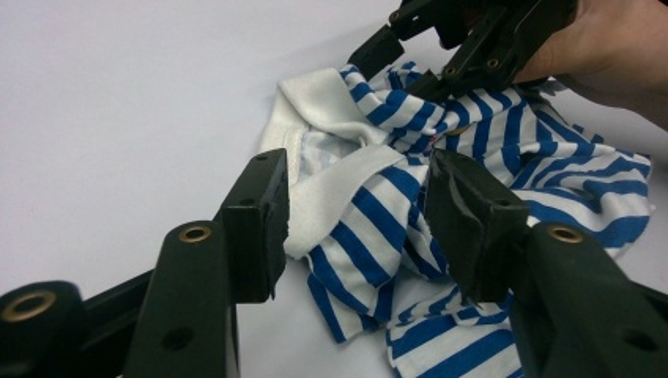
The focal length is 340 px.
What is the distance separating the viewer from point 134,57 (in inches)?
9.11

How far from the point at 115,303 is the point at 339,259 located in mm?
103

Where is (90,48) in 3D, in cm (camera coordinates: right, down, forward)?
(-16.4, -9.5, 22.8)

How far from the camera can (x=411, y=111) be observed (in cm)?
19.2

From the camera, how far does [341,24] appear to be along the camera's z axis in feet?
1.037

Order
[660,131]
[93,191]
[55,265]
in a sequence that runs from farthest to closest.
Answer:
[660,131] → [93,191] → [55,265]

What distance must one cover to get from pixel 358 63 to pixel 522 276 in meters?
0.202

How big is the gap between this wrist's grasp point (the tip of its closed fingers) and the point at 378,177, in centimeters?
5.2

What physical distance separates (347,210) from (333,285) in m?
0.035

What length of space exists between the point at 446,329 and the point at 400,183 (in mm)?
74

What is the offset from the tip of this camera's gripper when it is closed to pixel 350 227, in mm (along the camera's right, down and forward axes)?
(-2, 16, 47)

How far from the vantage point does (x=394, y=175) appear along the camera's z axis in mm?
161

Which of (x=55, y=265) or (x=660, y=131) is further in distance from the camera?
(x=660, y=131)

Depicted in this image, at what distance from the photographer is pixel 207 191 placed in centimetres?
18.2

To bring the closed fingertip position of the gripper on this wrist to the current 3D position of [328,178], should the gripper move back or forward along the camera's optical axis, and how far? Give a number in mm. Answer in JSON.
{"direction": "forward", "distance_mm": 61}

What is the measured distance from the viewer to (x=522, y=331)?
0.072m

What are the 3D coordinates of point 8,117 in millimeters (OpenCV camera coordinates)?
(-174, -39, 182)

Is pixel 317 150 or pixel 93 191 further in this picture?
pixel 317 150

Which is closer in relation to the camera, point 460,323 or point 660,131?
point 460,323

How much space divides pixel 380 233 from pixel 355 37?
22.0 centimetres

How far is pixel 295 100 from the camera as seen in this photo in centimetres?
22.0

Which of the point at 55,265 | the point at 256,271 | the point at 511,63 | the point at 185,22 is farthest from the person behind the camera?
the point at 185,22

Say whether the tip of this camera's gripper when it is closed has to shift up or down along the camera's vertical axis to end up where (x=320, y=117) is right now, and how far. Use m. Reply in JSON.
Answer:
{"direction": "up", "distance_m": 0.047}

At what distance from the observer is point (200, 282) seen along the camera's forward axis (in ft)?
0.193

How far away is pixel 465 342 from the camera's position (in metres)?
0.163

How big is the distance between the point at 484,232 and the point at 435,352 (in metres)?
0.105

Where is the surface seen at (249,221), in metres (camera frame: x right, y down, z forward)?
(-0.018, 0.007, 0.075)
